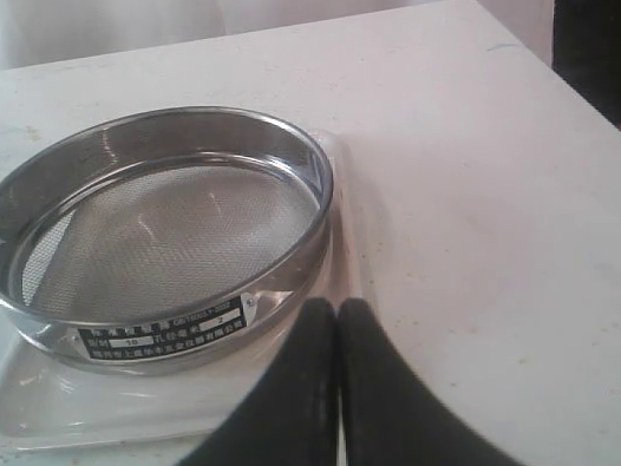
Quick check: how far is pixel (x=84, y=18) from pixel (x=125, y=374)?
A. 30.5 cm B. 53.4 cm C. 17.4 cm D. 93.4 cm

B

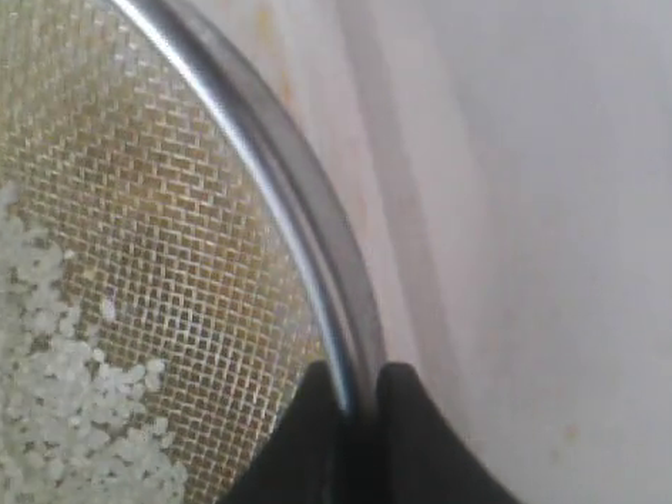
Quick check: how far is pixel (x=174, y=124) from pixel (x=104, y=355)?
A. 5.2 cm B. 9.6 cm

A

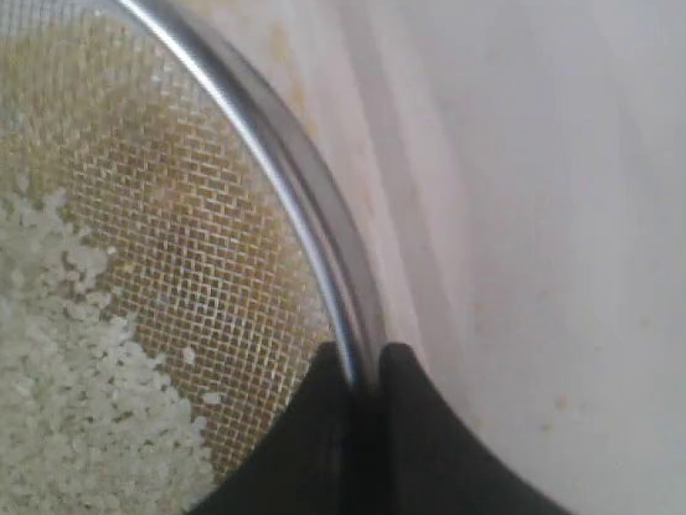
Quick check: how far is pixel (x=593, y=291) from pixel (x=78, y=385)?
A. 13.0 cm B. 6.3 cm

A

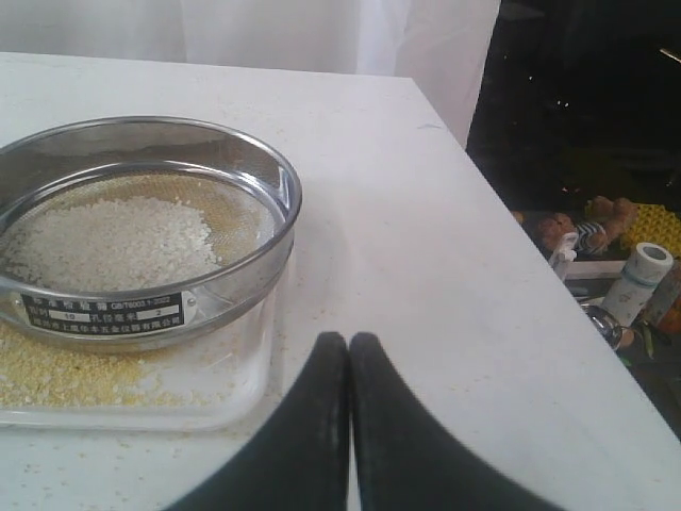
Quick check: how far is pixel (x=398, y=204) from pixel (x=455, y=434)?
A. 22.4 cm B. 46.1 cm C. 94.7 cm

A

